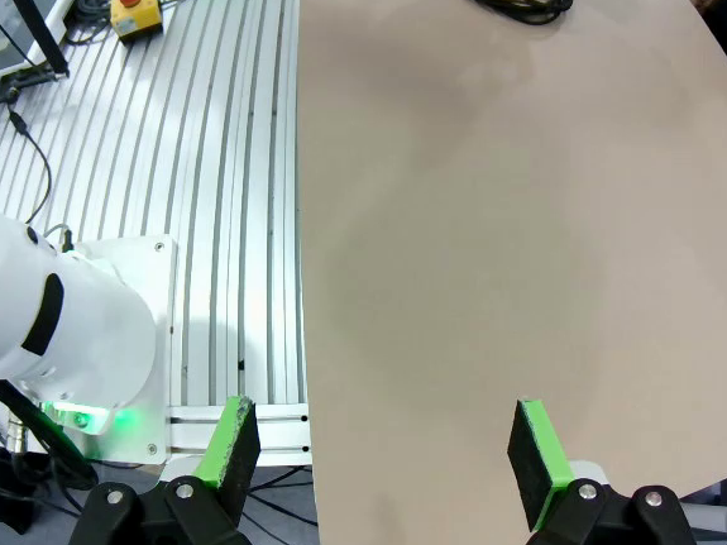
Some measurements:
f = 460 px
**Question:** In terms of depth, which comes first from the camera: the spot at pixel 352,195 or the spot at pixel 12,210?
**Answer:** spot at pixel 352,195

**Question:** Need the closer of the spot at pixel 259,286 and the spot at pixel 37,109 to the camera.
**Answer:** spot at pixel 259,286

**Question:** Camera-wise, the spot at pixel 44,529 or the spot at pixel 302,101, which is closer?
**Answer:** spot at pixel 302,101

**Question:** what depth is the spot at pixel 720,66 at
Use inches. A rough figure will do.
**Answer:** 17

